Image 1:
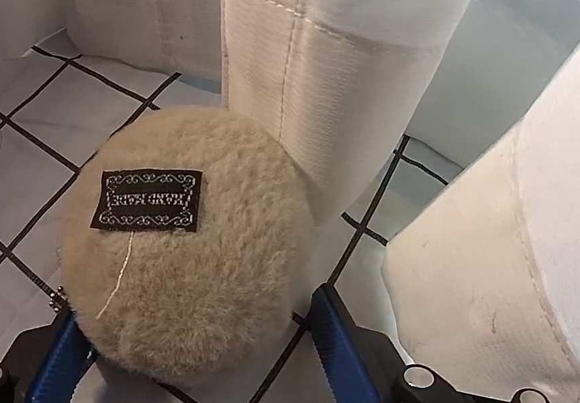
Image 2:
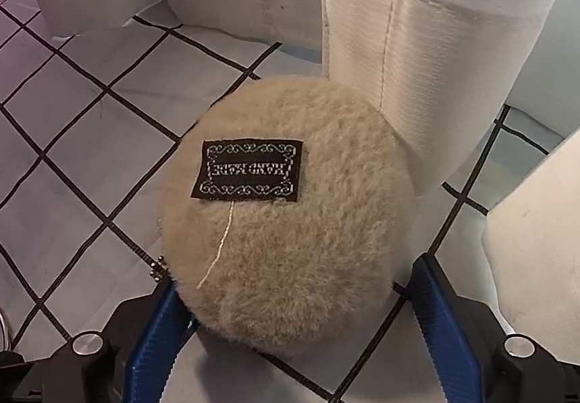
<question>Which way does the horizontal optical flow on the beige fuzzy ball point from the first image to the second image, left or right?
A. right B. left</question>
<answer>A</answer>
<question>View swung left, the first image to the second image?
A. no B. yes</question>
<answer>B</answer>
